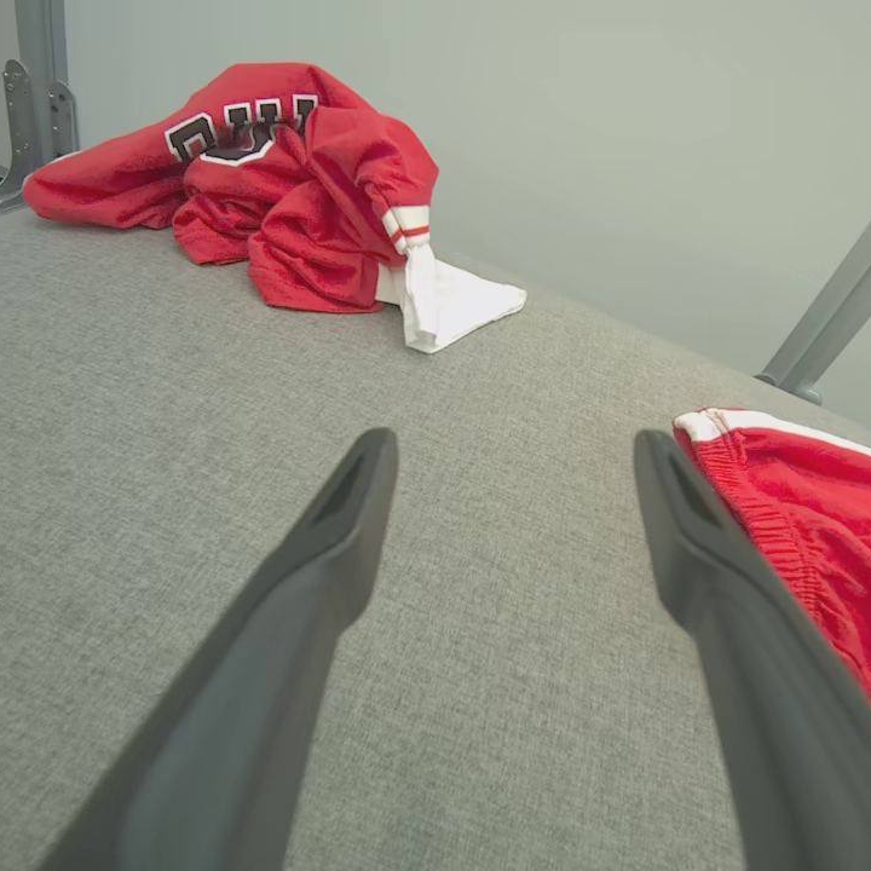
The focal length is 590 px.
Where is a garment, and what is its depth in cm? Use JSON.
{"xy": [286, 177], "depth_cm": 31.0}
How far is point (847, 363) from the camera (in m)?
0.73
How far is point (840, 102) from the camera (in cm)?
57.5
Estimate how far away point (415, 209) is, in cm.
28.2
